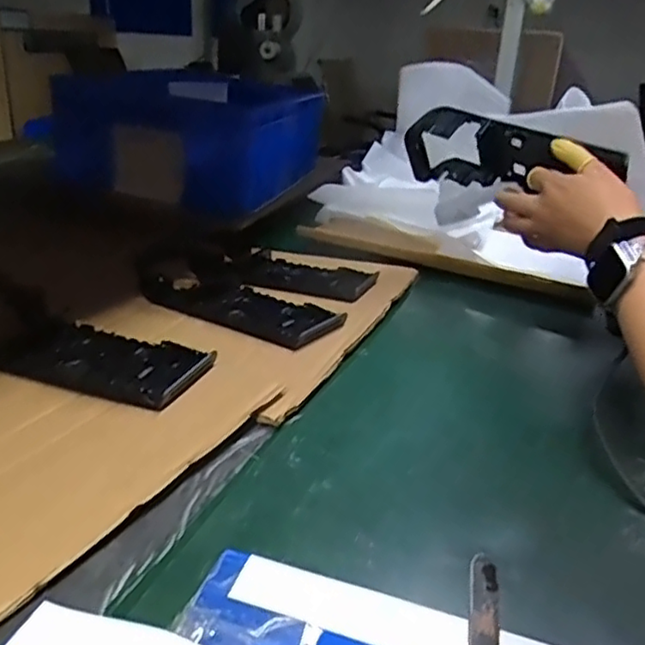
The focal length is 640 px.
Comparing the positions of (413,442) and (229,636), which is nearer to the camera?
(229,636)

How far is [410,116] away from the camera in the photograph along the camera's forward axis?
116.4 centimetres

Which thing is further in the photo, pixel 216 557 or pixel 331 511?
pixel 331 511

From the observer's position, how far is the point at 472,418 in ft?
1.734

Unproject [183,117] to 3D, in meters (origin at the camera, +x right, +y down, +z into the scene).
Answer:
(-0.182, -0.269, 0.837)

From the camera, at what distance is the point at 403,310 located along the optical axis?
70.2 centimetres

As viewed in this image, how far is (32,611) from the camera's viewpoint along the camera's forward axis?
0.296 metres

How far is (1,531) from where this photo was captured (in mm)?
327

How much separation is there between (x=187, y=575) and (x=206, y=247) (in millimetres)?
474

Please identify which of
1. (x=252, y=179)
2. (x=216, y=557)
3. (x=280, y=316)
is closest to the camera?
(x=216, y=557)

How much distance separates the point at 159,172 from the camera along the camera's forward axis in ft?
2.902

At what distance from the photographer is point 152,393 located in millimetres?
444

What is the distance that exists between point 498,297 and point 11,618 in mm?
604

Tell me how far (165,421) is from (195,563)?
0.394 feet

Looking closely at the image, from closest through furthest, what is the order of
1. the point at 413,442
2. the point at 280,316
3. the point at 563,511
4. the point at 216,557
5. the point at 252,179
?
the point at 216,557 < the point at 563,511 < the point at 413,442 < the point at 280,316 < the point at 252,179

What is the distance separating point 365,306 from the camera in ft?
2.145

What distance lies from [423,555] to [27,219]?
742mm

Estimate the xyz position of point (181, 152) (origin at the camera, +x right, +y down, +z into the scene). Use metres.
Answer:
(-0.189, -0.229, 0.859)

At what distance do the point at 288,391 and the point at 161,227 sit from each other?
368 millimetres

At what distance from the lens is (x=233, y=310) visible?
60.9cm

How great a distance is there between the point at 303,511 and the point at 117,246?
47.7cm

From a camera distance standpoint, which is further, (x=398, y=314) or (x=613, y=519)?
(x=398, y=314)

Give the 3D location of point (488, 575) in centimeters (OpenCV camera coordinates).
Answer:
(4.3, 6.6, 16.7)
